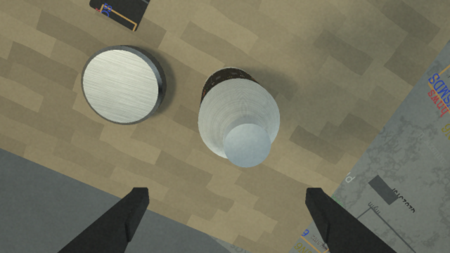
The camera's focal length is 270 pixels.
fingertips to the can: Left 10.9 centimetres, up 2.6 centimetres, forward 17.0 centimetres.
the point at (339, 121) horizontal side vs hand: Right.
lateral correction for the point at (145, 128): Left.
horizontal and vertical TCP correction for the bottle: Right 0.6 centimetres, up 2.4 centimetres.
the bottle distance along gripper axis: 7.6 centimetres.
